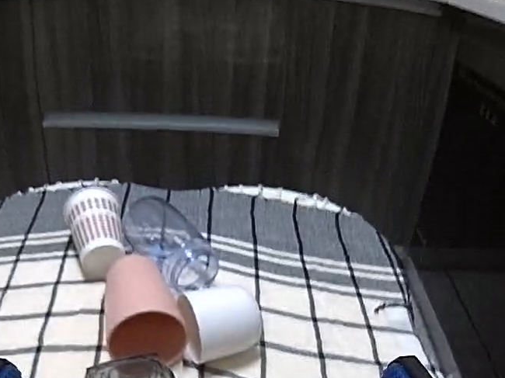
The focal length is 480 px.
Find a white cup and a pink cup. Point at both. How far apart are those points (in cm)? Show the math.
White cup: at (222, 319), depth ≈ 42.6 cm
Pink cup: at (144, 322), depth ≈ 42.6 cm
Offset across the image ≈ 7.0 cm
Depth offset = 42.6 − 42.6 = 0.0 cm
Total distance = √(offset across the image² + depth offset²) = √(7.0² + 0.0²) = 7.0 cm
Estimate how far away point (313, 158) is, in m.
1.18
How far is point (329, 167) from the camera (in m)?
1.19
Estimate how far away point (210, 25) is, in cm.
101.7
